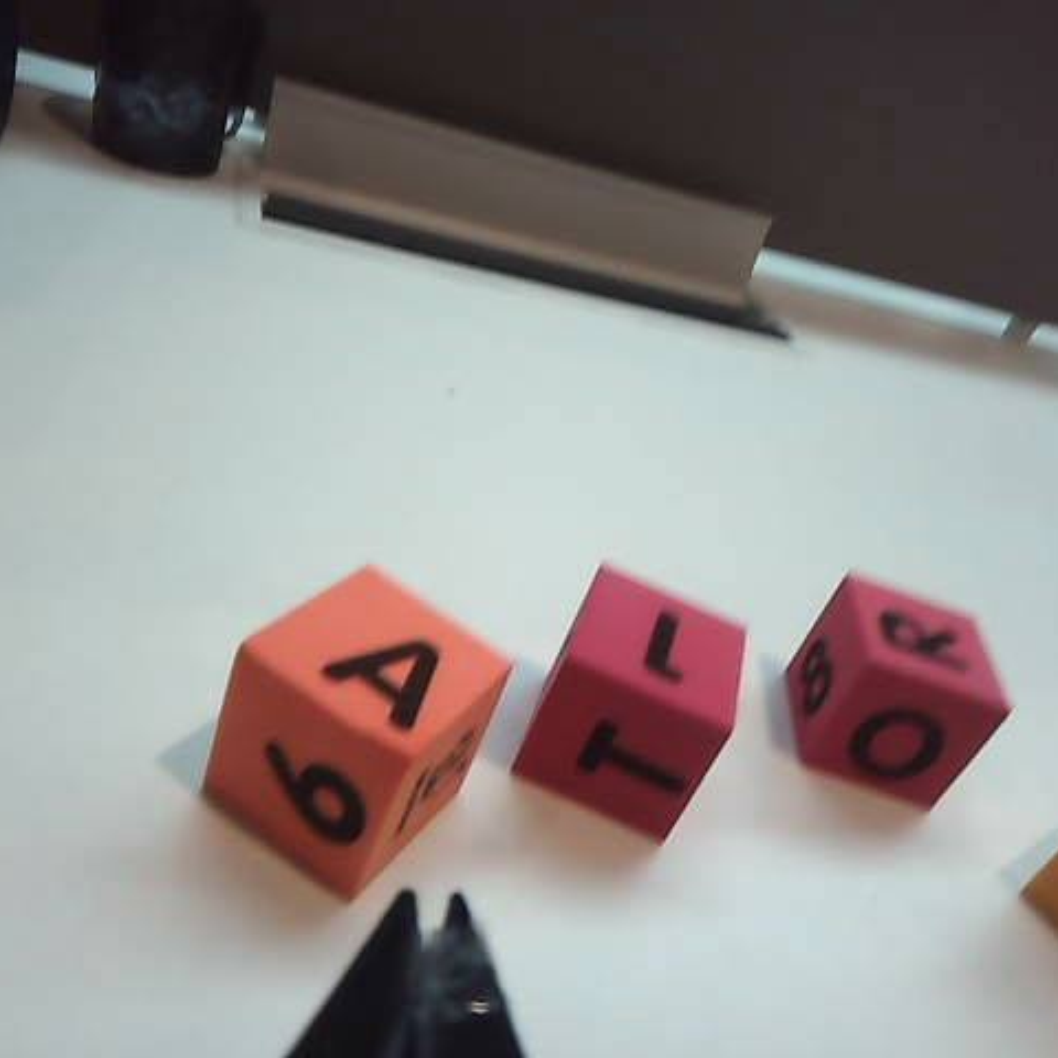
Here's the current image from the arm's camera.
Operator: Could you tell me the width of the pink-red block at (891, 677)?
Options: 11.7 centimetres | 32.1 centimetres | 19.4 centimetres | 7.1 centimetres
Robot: 7.1 centimetres
